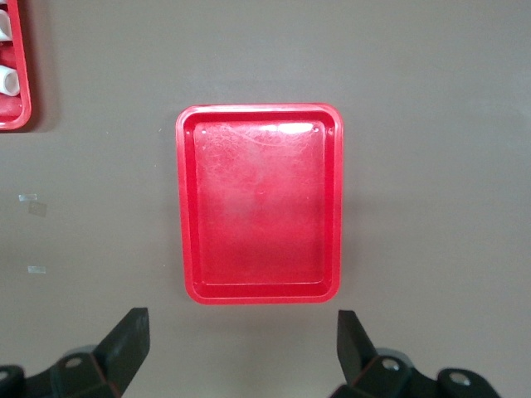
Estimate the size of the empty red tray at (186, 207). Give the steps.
Physical span ≈ 33.0 cm
Edges: (259, 105), (261, 304)
Span in the image = √((261 - 259)² + (304 - 105)²) = 199 px
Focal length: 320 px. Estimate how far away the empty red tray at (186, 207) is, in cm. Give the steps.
Distance from the camera = focal length · physical span / span in the image = 320 · 33.0 / 199 = 53.1 cm
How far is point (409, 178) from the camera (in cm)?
54.7
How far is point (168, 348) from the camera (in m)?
0.60
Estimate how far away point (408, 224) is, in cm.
55.9
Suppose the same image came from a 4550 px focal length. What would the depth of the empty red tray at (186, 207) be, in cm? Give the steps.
Distance from the camera = focal length · physical span / span in the image = 4550 · 33.0 / 199 = 754.5 cm
